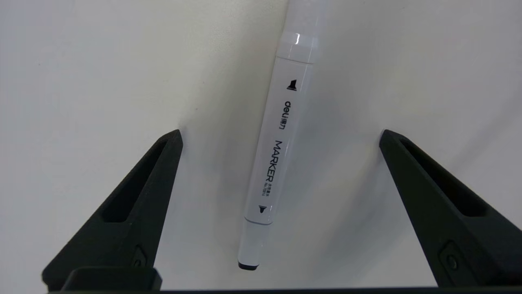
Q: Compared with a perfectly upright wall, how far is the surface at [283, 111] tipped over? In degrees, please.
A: 80 degrees
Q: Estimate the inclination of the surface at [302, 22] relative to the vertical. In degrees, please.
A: 48 degrees
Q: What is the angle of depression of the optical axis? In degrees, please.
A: 67 degrees
